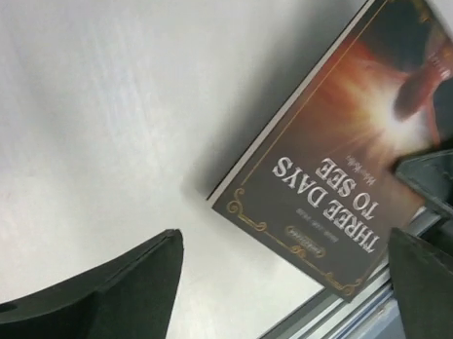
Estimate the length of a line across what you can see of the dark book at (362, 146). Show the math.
Real size ≈ 20.4 cm
Opposite edges: (277, 252), (451, 36)
Apparent size = √((451 − 277)² + (252 − 36)²) = 277 px
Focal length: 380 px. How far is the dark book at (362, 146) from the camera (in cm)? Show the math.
Distance = focal length × real size ÷ apparent size = 380 × 20.4 ÷ 277 = 28.0 cm
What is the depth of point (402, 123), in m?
0.281
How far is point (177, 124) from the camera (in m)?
0.231
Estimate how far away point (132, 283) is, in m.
0.102
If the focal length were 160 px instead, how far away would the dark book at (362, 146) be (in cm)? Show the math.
Distance = focal length × real size ÷ apparent size = 160 × 20.4 ÷ 277 = 11.8 cm
